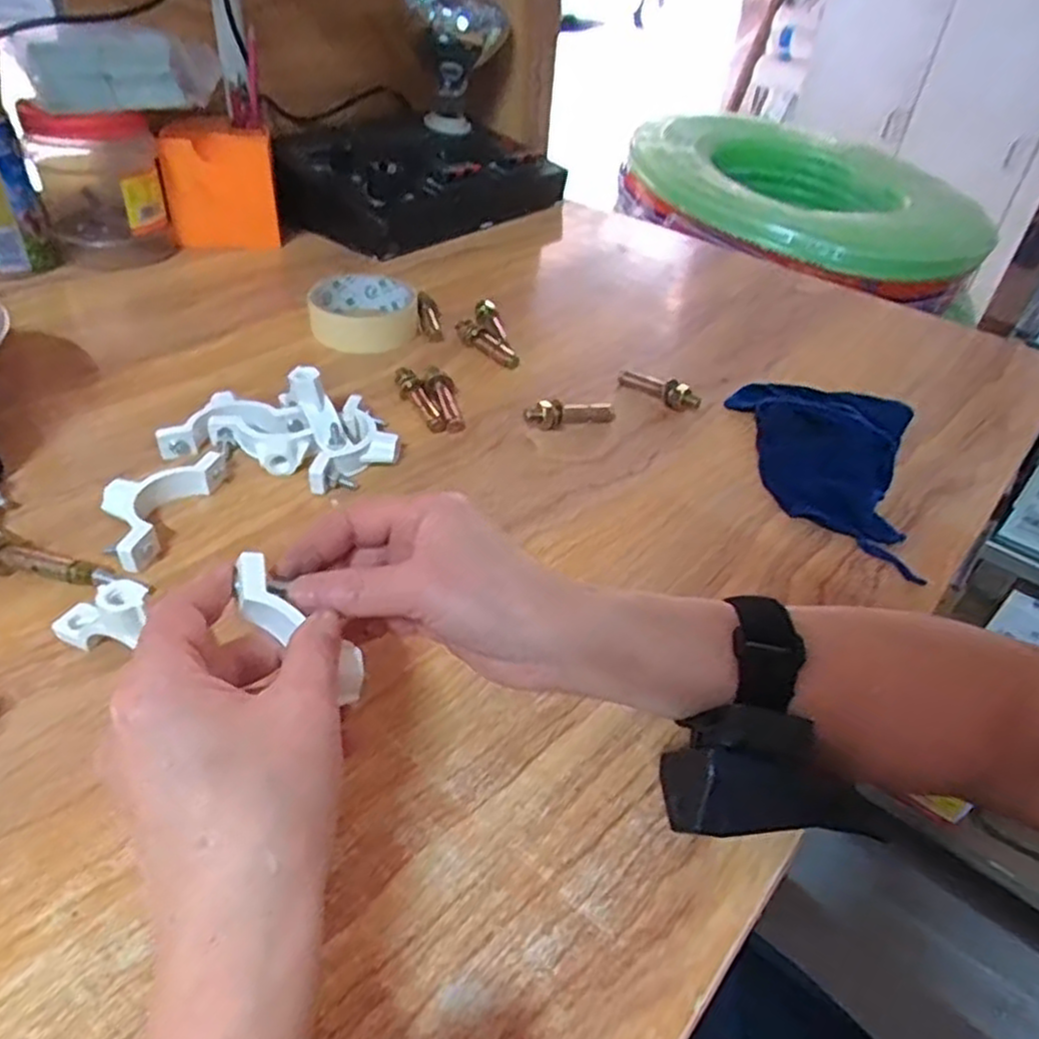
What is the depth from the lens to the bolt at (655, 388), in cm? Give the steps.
Opposite edges: (622, 371), (699, 407)
True span parallel to the image plane ≈ 6.3 cm
Apparent span = √((699 - 622)² + (407 - 371)²) = 85 px
Focal length ≈ 730 px
Depth = focal length · true span / apparent span = 730 · 6.3 / 85 = 54.1 cm
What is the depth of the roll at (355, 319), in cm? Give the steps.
Opposite edges: (308, 313), (418, 313)
True span parallel to the image plane ≈ 8.9 cm
Apparent span = 418 - 308 = 110 px
Depth = focal length · true span / apparent span = 730 · 8.9 / 110 = 59.1 cm
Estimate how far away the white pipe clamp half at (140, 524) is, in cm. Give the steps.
Opposite edges: (225, 452), (122, 570)
True span parallel to the image plane ≈ 8.6 cm
Apparent span = √((225 - 122)² + (570 - 452)²) = 157 px
Depth = focal length · true span / apparent span = 730 · 8.6 / 157 = 40.0 cm
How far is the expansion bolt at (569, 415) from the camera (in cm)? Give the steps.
Opposite edges: (523, 415), (615, 415)
True span parallel to the image plane ≈ 6.3 cm
Apparent span = 615 - 523 = 92 px
Depth = focal length · true span / apparent span = 730 · 6.3 / 92 = 50.0 cm
